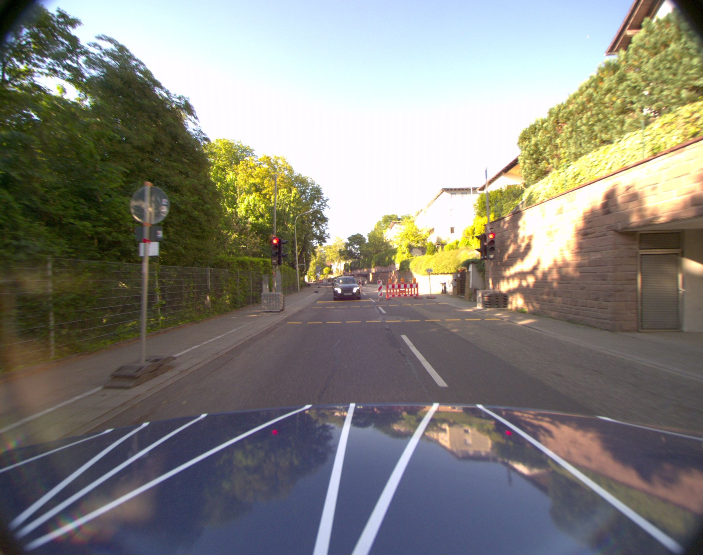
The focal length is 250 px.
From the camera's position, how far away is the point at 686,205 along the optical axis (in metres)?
4.62

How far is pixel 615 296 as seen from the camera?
19.6 feet

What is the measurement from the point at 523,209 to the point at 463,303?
5.23 meters

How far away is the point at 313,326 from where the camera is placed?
8484 millimetres

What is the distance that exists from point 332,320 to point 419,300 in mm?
8322

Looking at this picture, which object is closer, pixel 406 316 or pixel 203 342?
pixel 203 342

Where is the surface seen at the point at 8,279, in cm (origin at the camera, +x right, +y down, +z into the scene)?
(-550, -1, 394)

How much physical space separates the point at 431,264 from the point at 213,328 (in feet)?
61.4

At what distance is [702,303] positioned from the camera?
5.88m

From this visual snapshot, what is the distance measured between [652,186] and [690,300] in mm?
3137

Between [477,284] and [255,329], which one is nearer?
[255,329]

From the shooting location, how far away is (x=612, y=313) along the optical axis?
601 centimetres

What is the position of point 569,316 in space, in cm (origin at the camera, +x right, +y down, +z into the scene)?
(636, 107, 727)

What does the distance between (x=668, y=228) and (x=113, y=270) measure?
1209 cm

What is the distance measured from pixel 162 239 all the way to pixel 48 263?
362 centimetres

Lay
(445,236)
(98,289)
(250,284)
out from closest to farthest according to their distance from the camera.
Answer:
1. (98,289)
2. (250,284)
3. (445,236)

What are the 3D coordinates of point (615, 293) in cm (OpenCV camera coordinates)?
(634, 33, 597)

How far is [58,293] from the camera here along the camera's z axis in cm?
456

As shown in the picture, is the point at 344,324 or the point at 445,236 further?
the point at 445,236

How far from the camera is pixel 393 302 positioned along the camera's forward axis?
49.2ft

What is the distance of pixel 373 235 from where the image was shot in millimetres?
53953

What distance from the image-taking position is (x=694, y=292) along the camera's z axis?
5894mm

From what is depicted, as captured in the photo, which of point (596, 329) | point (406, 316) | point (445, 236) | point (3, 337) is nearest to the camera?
point (3, 337)
